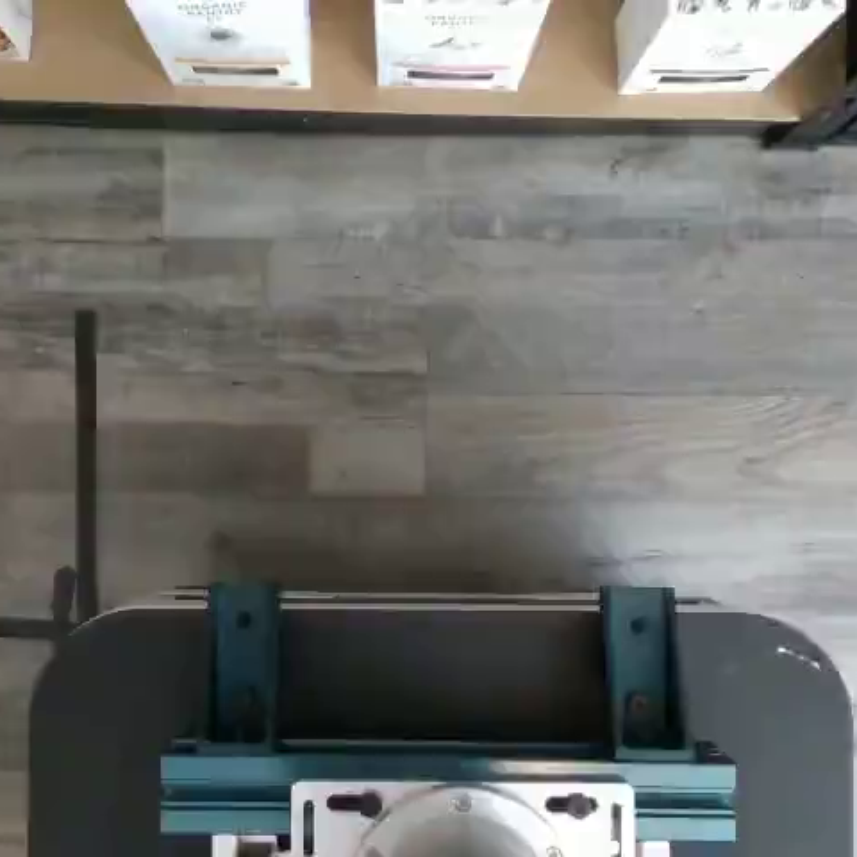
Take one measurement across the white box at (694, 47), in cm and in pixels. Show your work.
Real span ≈ 14.4 cm
Edges: (618, 47), (806, 47)
Span in pixels = 806 - 618 = 188 px
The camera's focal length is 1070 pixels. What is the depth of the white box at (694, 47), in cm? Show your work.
Depth = focal length · real span / span in pixels = 1070 · 14.4 / 188 = 82.0 cm
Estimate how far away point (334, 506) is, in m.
0.99
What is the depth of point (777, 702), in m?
0.66
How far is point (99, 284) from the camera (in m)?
1.00
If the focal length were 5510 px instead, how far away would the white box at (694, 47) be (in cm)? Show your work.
Depth = focal length · real span / span in pixels = 5510 · 14.4 / 188 = 422.0 cm
